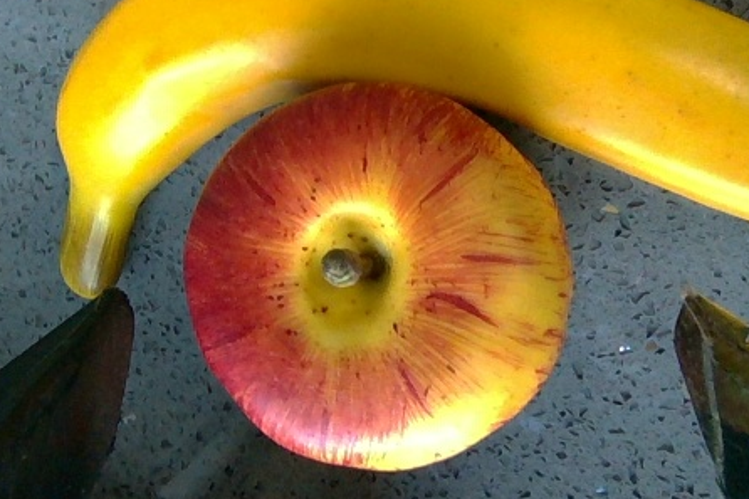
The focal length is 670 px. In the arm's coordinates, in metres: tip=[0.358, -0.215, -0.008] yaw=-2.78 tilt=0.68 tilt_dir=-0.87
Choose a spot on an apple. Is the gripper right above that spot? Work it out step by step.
Apple: pixel (371, 273)
Spot straight below the gripper: (398, 311)
Gap right in the image ≈ -0.005 m
Gap up in the image ≈ 0.005 m
Image right, in the arm's axes = (cos(yaw), sin(yaw)) = (cos(-2.78), sin(-2.78)) = (-0.935, -0.354)
Image up, in the arm's axes = (-sin(yaw), cos(yaw)) = (0.354, -0.935)
Move = gap right × image right + gap up × image up = -0.005 × (-0.935, -0.354) + 0.005 × (0.354, -0.935) = (0.006, -0.003) m
Target = tip + move = (0.358, -0.215) + (0.006, -0.003) = (0.364, -0.218) m
Distance to move = √(0.006² + (-0.003)²) = 0.007 m
Lined up (within 0.02 m)? 0.007 < 0.02, so yes
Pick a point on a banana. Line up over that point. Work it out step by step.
Banana: pixel (472, 46)
Spot straight below the gripper: (398, 311)
Gap right in the image ≈ 0.010 m
Gap up in the image ≈ 0.047 m
Image right, in the arm's axes = (cos(yaw), sin(yaw)) = (cos(-2.78), sin(-2.78)) = (-0.935, -0.354)
Image up, in the arm's axes = (-sin(yaw), cos(yaw)) = (0.354, -0.935)
Move = gap right × image right + gap up × image up = 0.010 × (-0.935, -0.354) + 0.047 × (0.354, -0.935) = (0.007, -0.047) m
Target = tip + move = (0.358, -0.215) + (0.007, -0.047) = (0.365, -0.262) m
Distance to move = √(0.007² + (-0.047)²) = 0.048 m
Lined up to begin with (within 0.02 m)? 0.048 ≥ 0.02, so no
